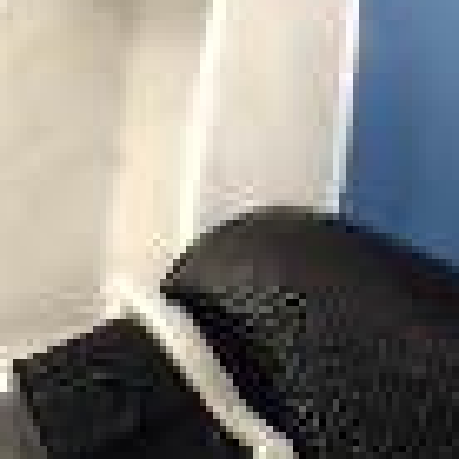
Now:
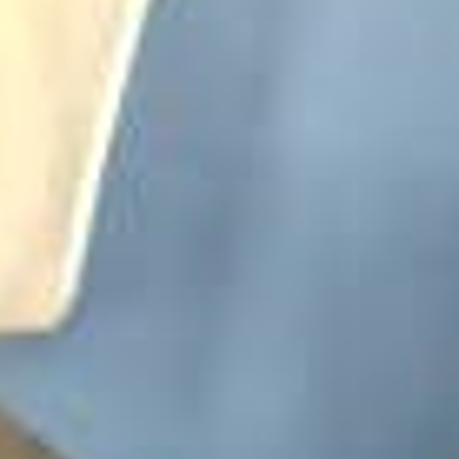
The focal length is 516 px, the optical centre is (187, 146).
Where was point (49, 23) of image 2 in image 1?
[299, 82]
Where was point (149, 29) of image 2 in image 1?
[357, 77]
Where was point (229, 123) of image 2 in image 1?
out of view
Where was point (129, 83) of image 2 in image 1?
[345, 134]
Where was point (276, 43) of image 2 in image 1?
out of view
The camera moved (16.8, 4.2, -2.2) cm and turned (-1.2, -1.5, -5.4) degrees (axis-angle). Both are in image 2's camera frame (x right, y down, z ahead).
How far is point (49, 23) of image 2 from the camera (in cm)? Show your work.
In image 1: (299, 82)
Lens distortion: small
Without the rotation = (299, 82) rotated by (1.2, 1.5, 5.4) degrees = (320, 82)
Parallax in x = 320 − 49 = 271 px
Pixels from centre = 320 − 187 = 133 px
Depth = (focal length × move right − pixels from centre × move ahead) ÷ parallax = (516 × 16.8 − 133 × (-2.2)) ÷ 271 = (8668.8 − (-292.6)) ÷ 271 = 8961.4 ÷ 271 = 33.1 cm
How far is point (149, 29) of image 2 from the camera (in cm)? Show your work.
In image 1: (357, 77)
Lens distortion: too large to triangulate
Depth by eye ≈ 38.5 cm
